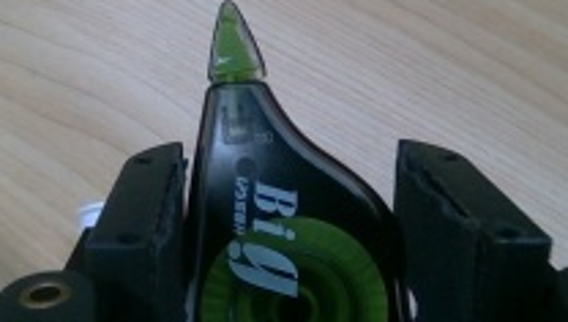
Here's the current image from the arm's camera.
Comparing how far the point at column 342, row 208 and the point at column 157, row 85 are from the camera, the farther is the point at column 157, row 85.
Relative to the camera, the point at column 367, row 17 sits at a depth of 24.7 cm.
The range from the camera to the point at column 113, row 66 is 23.0 cm.
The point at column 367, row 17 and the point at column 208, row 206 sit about 17.4 cm from each other.
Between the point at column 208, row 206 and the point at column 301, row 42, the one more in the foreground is the point at column 208, row 206.
